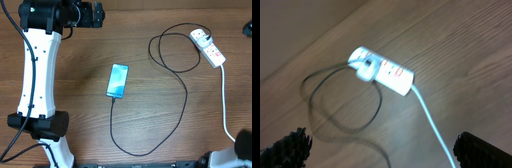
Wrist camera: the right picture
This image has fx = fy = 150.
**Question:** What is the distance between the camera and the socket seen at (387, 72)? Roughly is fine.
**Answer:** 432 millimetres

